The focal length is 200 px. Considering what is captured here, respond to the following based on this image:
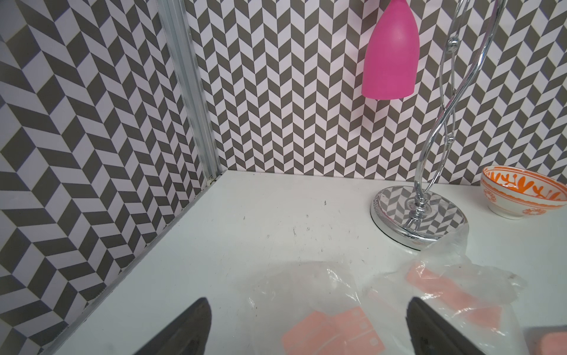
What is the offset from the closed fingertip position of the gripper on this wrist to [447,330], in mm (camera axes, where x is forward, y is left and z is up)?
(-23, -55, 2)

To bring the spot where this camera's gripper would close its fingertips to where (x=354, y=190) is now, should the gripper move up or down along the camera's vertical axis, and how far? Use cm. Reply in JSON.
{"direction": "up", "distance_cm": 4.6}

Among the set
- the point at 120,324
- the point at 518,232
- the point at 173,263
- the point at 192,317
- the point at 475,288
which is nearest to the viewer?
the point at 192,317

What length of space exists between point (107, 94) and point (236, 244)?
0.918ft

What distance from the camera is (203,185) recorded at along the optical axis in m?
0.526

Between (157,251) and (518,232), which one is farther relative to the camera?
(518,232)

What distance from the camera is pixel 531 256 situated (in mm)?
281

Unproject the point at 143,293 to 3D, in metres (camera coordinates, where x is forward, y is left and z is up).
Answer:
(0.243, 0.190, -0.121)

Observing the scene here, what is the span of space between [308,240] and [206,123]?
0.383 m

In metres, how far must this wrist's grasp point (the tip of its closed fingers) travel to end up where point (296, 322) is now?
0.140

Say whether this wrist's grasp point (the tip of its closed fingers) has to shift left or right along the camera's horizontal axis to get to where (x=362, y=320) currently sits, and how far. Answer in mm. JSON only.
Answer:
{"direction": "right", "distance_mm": 68}

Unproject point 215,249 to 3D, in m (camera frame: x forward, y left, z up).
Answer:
(0.296, 0.123, -0.087)

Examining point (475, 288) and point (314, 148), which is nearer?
point (475, 288)

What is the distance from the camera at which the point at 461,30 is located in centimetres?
34.7

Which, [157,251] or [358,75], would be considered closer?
[157,251]

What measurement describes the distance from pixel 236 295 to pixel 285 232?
11.6cm

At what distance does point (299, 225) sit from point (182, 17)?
1.430 feet

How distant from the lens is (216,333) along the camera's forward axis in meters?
0.202

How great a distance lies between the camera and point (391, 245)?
29.9 centimetres

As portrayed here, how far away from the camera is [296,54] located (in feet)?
1.307

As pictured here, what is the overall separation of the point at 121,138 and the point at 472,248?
56.4 cm

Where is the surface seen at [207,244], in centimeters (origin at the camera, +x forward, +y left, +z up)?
(30.4, 13.9, -8.2)

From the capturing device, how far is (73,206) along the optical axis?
0.260m

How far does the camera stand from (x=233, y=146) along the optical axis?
0.523 meters

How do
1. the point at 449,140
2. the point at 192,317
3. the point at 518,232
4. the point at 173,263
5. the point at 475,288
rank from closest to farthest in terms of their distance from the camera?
1. the point at 192,317
2. the point at 475,288
3. the point at 173,263
4. the point at 518,232
5. the point at 449,140

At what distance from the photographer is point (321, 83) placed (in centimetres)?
41.9

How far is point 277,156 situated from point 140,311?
380 millimetres
